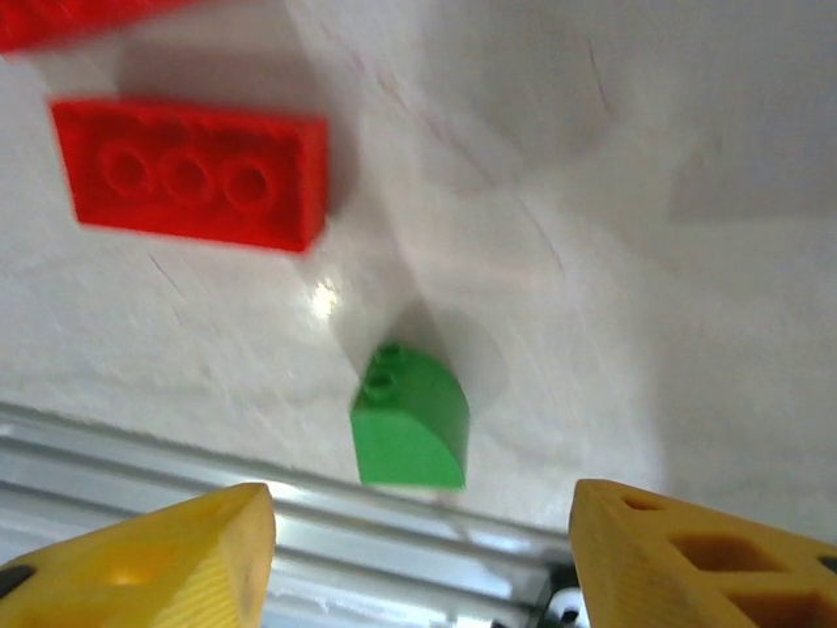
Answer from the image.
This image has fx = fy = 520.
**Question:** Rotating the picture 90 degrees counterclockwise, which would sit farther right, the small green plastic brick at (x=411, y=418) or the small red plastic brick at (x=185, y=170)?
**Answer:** the small green plastic brick

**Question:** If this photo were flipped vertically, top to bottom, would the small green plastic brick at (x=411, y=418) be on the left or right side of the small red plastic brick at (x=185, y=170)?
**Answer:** right

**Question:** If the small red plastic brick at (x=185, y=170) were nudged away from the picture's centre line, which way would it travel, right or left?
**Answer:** left

